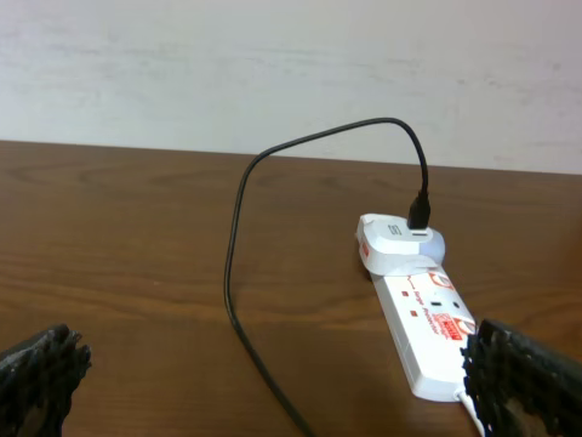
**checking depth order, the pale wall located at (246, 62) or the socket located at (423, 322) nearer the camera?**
The socket.

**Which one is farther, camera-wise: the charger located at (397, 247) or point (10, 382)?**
The charger located at (397, 247).

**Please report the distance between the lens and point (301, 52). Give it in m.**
Approximately 0.528 meters.

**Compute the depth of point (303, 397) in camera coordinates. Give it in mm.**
Approximately 264 millimeters.

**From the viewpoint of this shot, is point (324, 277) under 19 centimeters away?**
No.

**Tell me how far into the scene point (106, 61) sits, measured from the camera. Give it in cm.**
Approximately 52.4 centimeters.

